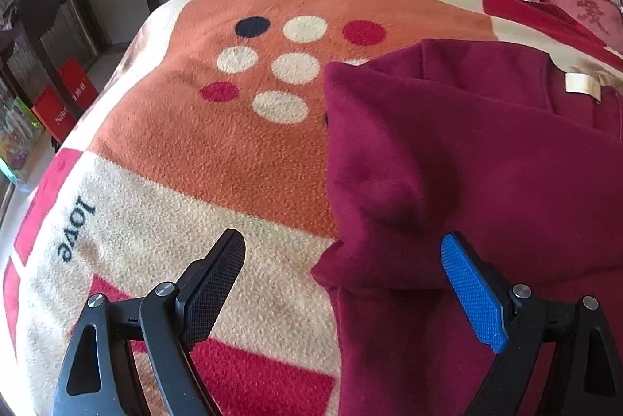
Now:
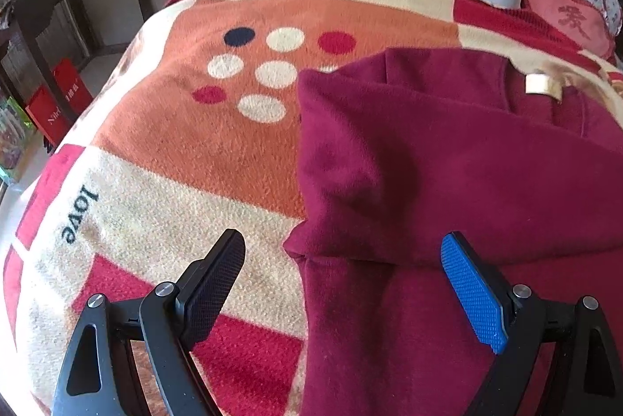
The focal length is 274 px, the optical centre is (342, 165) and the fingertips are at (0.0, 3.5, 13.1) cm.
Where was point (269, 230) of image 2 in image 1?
[293, 252]
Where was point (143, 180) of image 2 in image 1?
[145, 192]
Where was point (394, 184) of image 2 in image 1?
[434, 196]
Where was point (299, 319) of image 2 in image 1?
[331, 355]
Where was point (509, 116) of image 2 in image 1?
[553, 117]
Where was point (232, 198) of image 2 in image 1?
[248, 214]
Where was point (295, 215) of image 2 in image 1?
[323, 234]
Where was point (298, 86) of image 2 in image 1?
[323, 82]
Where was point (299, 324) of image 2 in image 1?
[330, 360]
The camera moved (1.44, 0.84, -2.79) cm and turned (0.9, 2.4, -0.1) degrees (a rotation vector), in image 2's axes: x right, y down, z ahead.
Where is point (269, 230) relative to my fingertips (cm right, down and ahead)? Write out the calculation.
In image 1: (293, 252)
Lens distortion: small
Without the rotation = (293, 252) rotated by (-0.9, -2.4, 0.1) degrees = (281, 257)
Disparity in y = 257 - 230 = 27 px
Pixels from centre = 257 - 165 = 92 px
Depth = (focal length × move down - pixels from centre × move ahead) / disparity = (274 × 0.84 - 92 × (-2.79)) / 27 = (230.16 - (-256.68)) / 27 = 486.84 / 27 = 18.0 cm
Right of the camera ≈ -5.0 cm
Down from the camera ≈ 4.5 cm
Offset = (right, down, depth) - fingertips = (-5.0, 4.5, 18.0) - (0.0, 3.5, 13.1) = (-5.0, 1.0, 4.9) cm
If I closed now, would that point be between the fingertips? no
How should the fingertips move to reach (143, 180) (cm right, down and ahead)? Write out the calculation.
In image 1: (145, 192)
Lens distortion: too large to triangulate
Depth by eye ≈ 17.4 cm
Right of the camera ≈ -15.7 cm
Down from the camera ≈ 1.2 cm
Offset = (right, down, depth) - fingertips = (-15.7, 1.2, 17.4) - (0.0, 3.5, 13.1) = (-15.7, -2.3, 4.3) cm
If I closed now, would that point be between the fingertips? no
